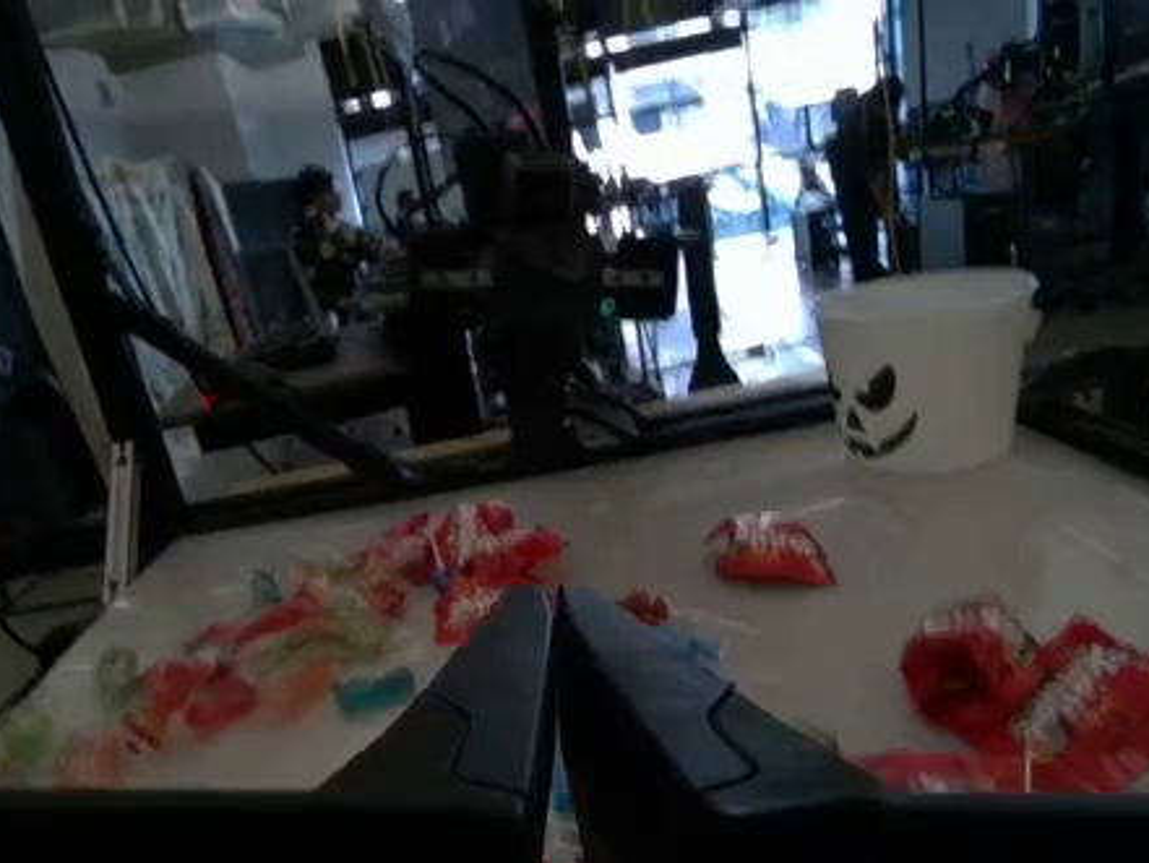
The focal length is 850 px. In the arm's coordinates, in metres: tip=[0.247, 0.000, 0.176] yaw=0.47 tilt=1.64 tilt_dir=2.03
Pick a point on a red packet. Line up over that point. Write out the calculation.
Red packet: pixel (767, 551)
Where the gripper would land: below the picture
Gap right in the picture: about 0.123 m
Gap up in the picture: about 0.361 m
Picture right, in the arm's axes = (cos(yaw), sin(yaw)) = (cos(0.47), sin(0.47)) = (0.892, 0.453)
Picture up, in the arm's axes = (-sin(yaw), cos(yaw)) = (-0.453, 0.892)
Move = gap right * picture right + gap up * picture up = 0.123 * (0.892, 0.453) + 0.361 * (-0.453, 0.892) = (-0.054, 0.378) m
New position = tip + move = (0.247, 0.000) + (-0.054, 0.378) = (0.193, 0.378) m
Length of the move = sqrt((-0.054)^2 + 0.378^2) = 0.382 m
Already lined up (within 0.02 m)? 0.382 >= 0.02, so no
